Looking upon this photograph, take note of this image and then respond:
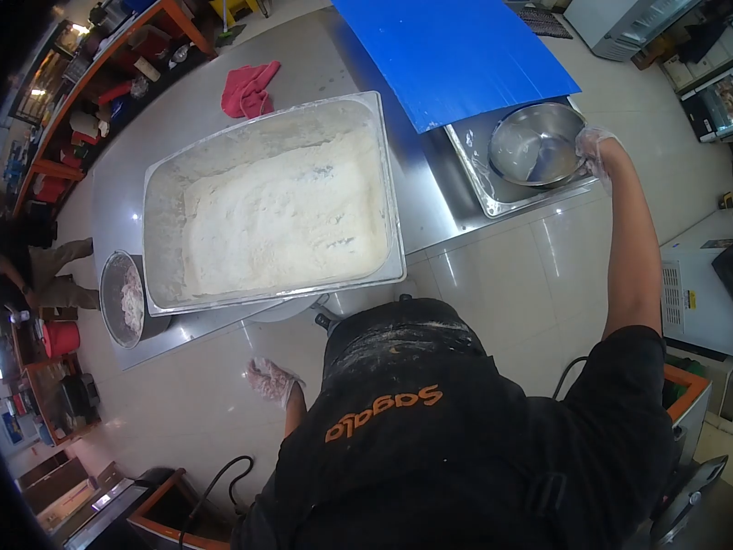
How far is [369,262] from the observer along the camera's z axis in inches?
21.35

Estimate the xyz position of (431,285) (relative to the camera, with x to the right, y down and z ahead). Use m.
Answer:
(0.324, 0.052, 1.396)

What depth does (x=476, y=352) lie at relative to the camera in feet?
1.441

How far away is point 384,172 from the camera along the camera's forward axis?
40.8 centimetres

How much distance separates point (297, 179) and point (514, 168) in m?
0.445

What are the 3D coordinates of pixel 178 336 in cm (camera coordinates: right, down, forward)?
(-50.0, 15.4, 60.8)

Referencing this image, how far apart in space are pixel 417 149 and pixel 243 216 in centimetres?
39.3

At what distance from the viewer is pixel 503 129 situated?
1.574 feet

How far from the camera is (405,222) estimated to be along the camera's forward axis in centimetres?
55.4

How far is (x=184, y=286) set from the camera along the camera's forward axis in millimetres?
579

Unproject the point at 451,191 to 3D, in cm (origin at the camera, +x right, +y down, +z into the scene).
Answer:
(17.5, -17.7, 55.5)

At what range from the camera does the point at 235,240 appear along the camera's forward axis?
563mm

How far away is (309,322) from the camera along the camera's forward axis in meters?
1.452

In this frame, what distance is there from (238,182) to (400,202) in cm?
36.9

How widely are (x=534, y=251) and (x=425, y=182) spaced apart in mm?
1160

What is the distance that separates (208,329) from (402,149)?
2.003 ft

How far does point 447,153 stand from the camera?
0.545 metres
